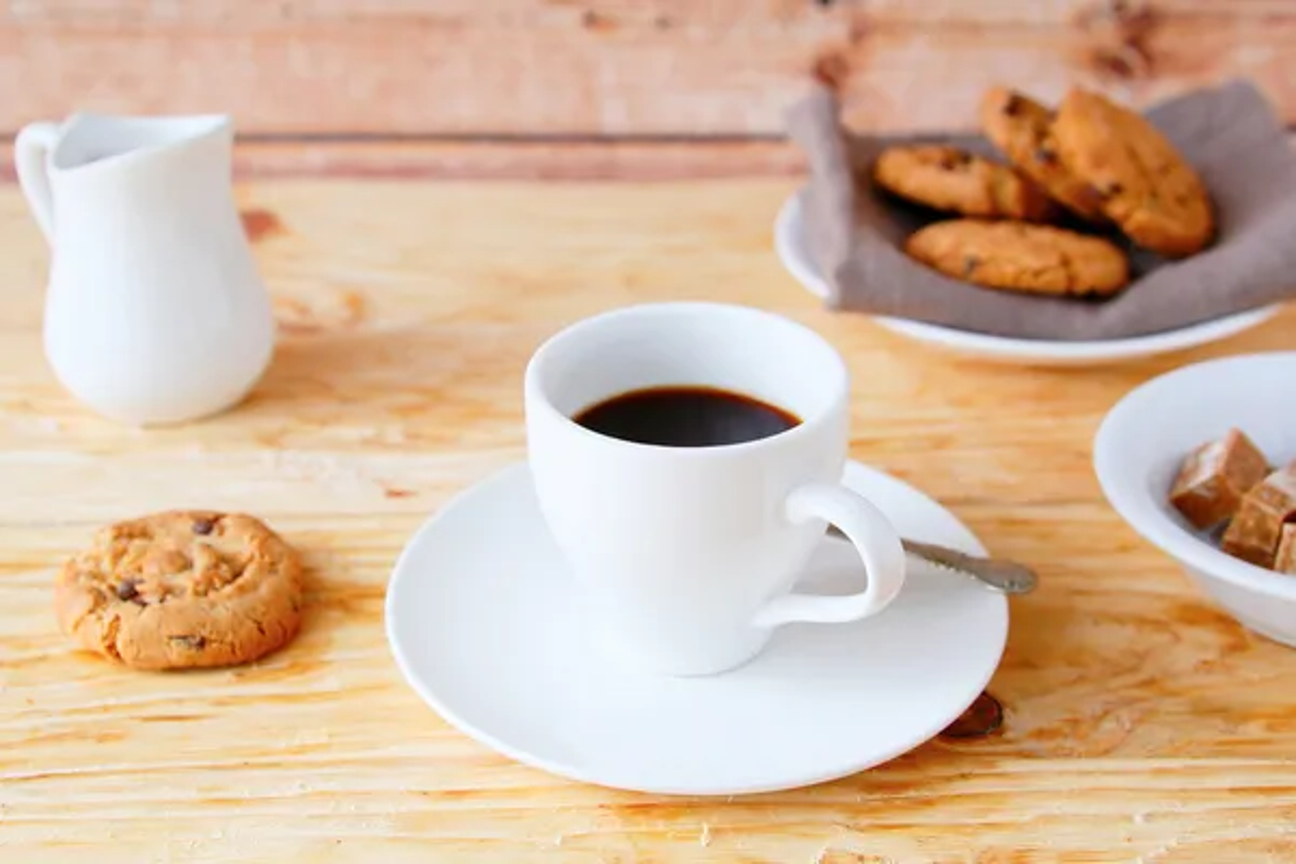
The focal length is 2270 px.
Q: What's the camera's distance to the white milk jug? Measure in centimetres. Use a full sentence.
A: The estimated depth of the white milk jug from the camera is 60.1 centimetres.
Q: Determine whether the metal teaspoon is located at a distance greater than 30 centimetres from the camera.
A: Yep.
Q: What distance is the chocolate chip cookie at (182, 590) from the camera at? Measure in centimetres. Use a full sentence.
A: The distance between the camera and the chocolate chip cookie at (182, 590) comes out to 53.2 centimetres.
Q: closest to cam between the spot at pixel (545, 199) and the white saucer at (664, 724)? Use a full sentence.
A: From the camera's viewpoint, the closer of the spot at pixel (545, 199) and the white saucer at (664, 724) is the white saucer at (664, 724).
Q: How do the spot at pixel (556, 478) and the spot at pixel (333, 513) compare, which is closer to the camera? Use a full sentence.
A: Measured from the camera, the closer of the spot at pixel (556, 478) and the spot at pixel (333, 513) is the spot at pixel (556, 478).
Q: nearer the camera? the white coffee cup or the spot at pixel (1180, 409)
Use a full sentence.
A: For the white coffee cup versus the spot at pixel (1180, 409), closer to the camera is the white coffee cup.
